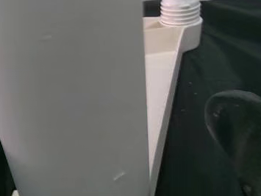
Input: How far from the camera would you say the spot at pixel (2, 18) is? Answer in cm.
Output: 5.3 centimetres
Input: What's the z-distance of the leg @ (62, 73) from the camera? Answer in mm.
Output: 55 millimetres
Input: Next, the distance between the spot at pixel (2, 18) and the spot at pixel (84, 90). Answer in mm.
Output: 21 millimetres
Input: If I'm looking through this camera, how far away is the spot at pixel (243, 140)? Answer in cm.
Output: 8.1 centimetres
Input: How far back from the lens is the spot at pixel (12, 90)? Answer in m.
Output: 0.058 metres
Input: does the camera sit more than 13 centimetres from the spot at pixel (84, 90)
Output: Nope
